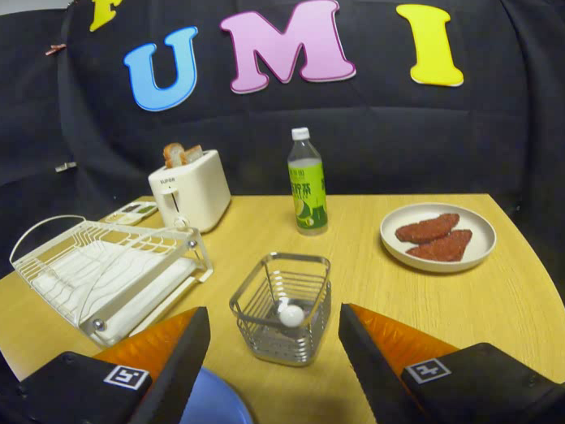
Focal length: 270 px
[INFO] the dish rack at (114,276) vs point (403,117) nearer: the dish rack at (114,276)
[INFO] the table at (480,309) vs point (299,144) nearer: the table at (480,309)
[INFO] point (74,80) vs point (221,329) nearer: point (221,329)
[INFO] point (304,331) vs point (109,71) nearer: point (304,331)
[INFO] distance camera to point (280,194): 77.3 cm
